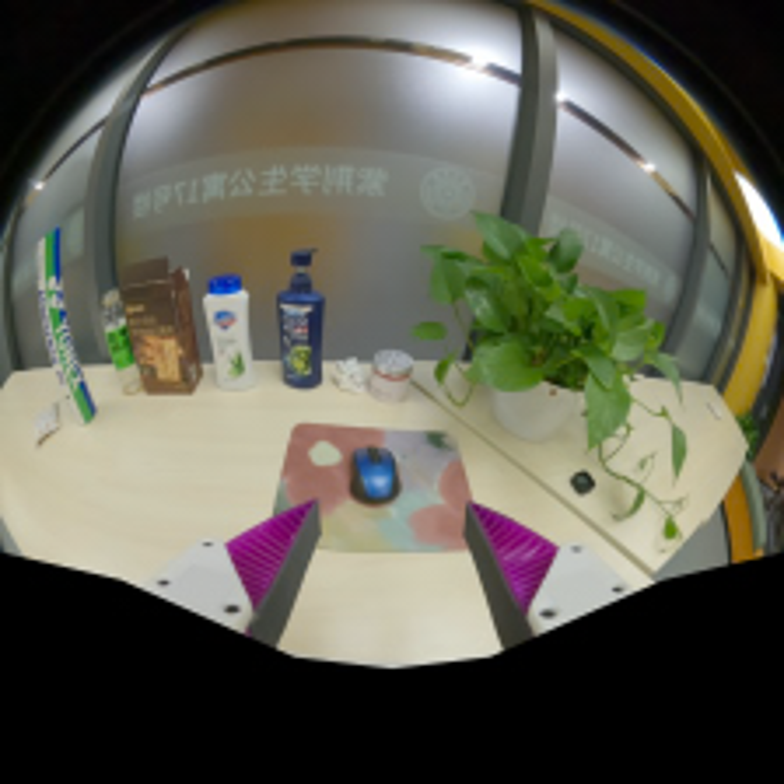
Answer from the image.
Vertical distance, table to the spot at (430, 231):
10.7 inches
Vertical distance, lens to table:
13.1 inches
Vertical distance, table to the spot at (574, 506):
0.0 inches
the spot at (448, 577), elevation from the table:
0.0 inches
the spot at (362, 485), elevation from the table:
1.1 inches
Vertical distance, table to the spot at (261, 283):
5.4 inches
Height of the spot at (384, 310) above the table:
3.1 inches
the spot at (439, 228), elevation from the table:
11.1 inches
